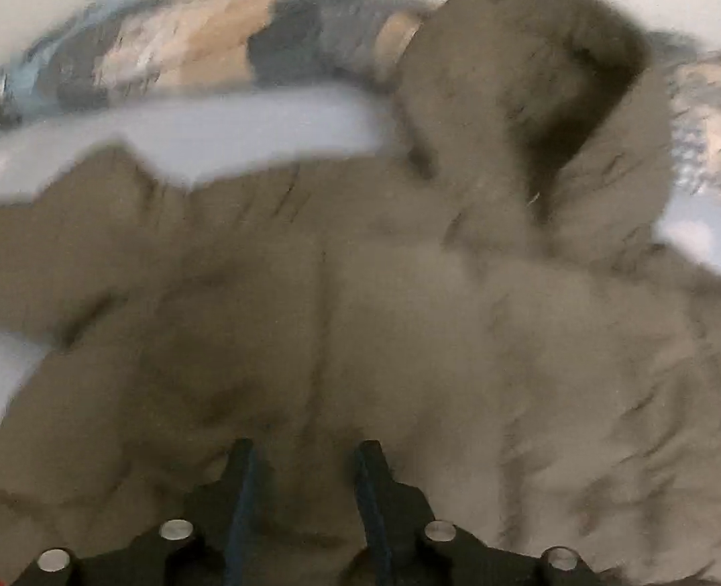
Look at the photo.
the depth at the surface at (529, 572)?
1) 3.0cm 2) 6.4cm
2) 6.4cm
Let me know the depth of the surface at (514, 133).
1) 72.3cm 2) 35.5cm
2) 35.5cm
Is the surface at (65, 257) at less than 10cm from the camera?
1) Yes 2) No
2) No
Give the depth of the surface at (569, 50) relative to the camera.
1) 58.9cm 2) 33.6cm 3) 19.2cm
2) 33.6cm
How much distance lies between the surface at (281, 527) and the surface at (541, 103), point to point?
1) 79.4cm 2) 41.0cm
2) 41.0cm
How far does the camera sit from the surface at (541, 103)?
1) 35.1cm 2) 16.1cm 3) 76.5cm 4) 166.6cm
1) 35.1cm
